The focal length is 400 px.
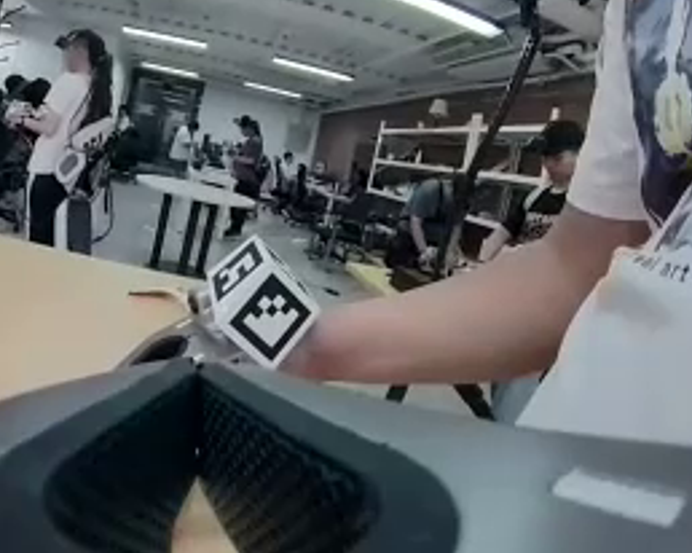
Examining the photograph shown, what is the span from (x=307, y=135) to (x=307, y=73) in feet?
2.73

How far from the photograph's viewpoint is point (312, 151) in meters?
5.36

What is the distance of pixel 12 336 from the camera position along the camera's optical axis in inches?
20.83

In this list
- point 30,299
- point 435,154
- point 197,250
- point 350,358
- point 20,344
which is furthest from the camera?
point 435,154

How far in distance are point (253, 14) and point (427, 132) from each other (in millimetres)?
2402

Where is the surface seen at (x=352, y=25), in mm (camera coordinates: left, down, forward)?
(-231, -2674, 3983)

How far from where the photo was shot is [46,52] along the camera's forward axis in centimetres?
373.9

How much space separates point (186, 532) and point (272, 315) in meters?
0.26

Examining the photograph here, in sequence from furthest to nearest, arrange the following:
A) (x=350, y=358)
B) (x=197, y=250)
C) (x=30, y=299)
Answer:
(x=197, y=250) → (x=30, y=299) → (x=350, y=358)

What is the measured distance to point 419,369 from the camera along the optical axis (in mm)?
381

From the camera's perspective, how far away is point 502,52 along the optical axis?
3613mm

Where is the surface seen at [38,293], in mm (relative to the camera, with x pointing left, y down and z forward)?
(616, 70, 686)

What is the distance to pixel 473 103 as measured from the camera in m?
4.43

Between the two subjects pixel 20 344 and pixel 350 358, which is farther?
pixel 20 344

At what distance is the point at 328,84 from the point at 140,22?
8.614ft

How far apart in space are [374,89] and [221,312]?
528.4 cm

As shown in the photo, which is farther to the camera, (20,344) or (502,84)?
(502,84)

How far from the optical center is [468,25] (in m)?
2.81

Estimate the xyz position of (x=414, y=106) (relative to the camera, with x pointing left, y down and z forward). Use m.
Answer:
(-0.923, -2.014, 4.852)

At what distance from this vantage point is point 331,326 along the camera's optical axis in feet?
1.21

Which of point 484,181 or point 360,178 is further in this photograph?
point 360,178

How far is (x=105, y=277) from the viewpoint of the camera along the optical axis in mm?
884

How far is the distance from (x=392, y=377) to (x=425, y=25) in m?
4.49
